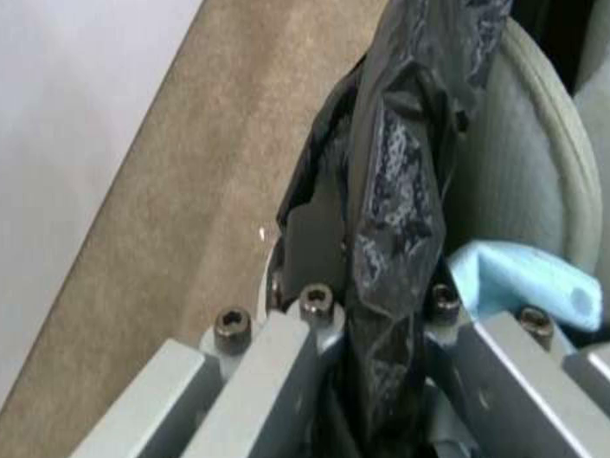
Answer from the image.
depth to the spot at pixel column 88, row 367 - 48.2 cm
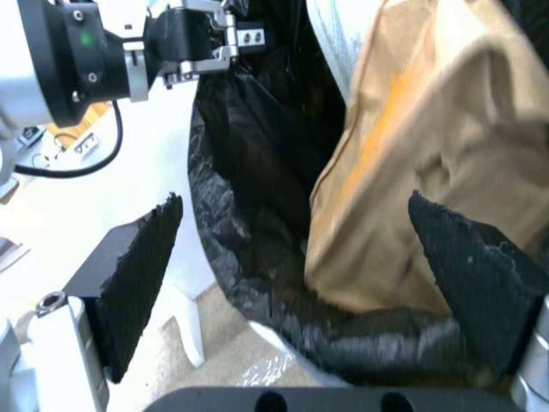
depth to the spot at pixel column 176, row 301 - 75.9 cm
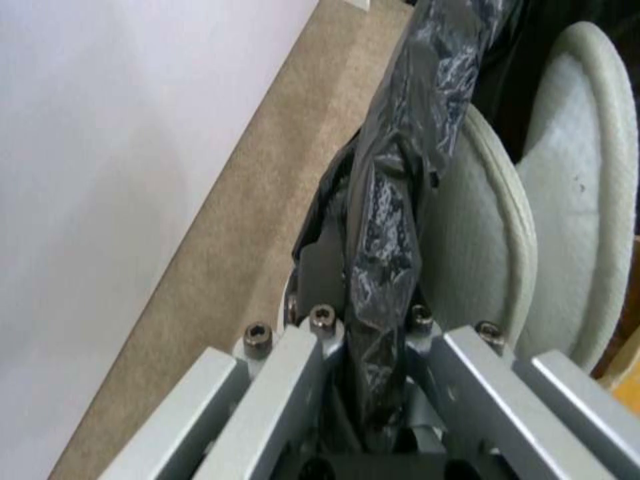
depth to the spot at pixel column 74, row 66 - 26.4 cm
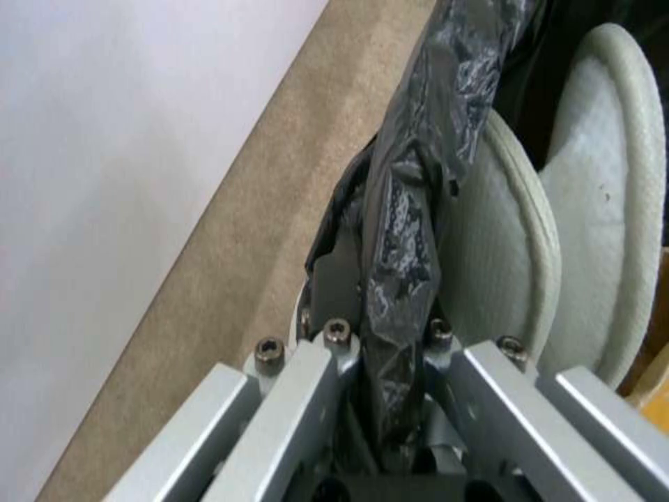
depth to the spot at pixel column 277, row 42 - 65.4 cm
